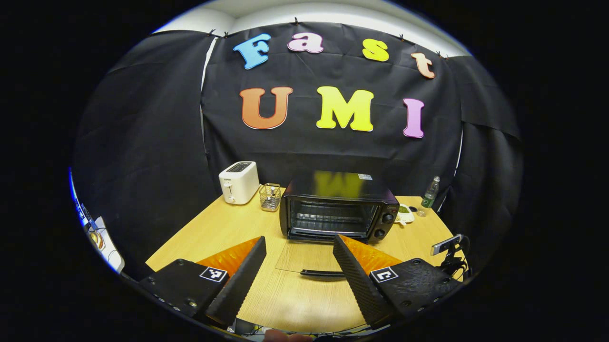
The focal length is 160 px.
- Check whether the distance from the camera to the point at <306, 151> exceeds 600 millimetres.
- yes
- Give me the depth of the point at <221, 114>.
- 740 millimetres
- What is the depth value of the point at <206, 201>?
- 868 millimetres
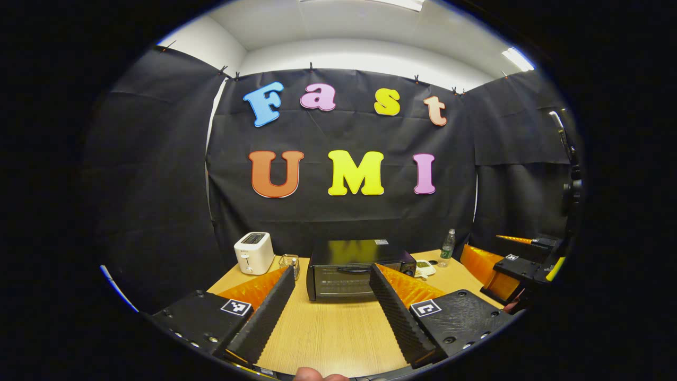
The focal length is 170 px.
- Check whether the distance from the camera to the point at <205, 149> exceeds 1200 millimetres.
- no
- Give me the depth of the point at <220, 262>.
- 766 millimetres
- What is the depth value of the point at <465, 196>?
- 881 millimetres
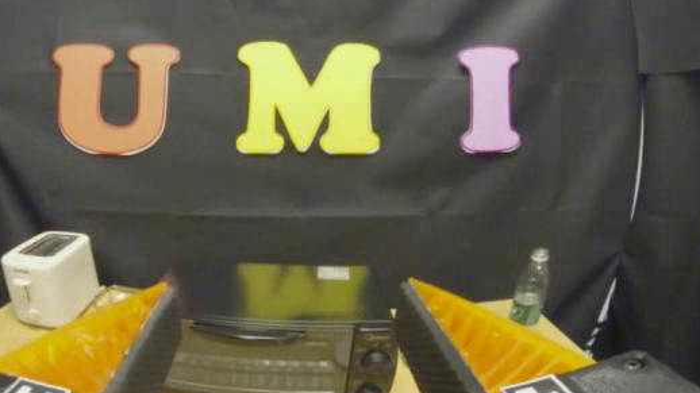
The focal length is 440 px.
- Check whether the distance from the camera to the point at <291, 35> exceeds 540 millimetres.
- yes
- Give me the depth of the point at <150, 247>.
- 982 millimetres
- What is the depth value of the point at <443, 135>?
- 1064 millimetres
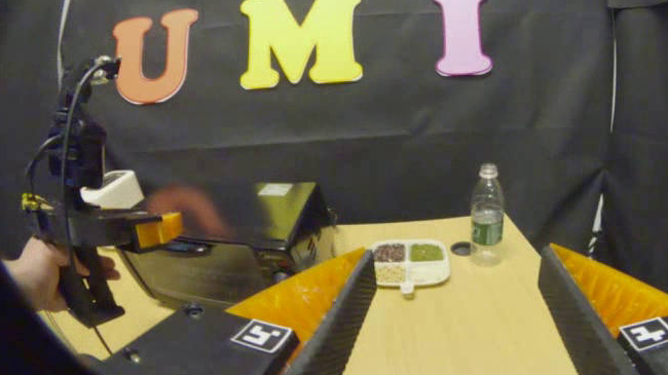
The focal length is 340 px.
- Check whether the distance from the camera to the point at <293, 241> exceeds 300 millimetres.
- yes
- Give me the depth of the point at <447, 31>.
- 761 millimetres
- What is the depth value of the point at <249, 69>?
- 874 millimetres
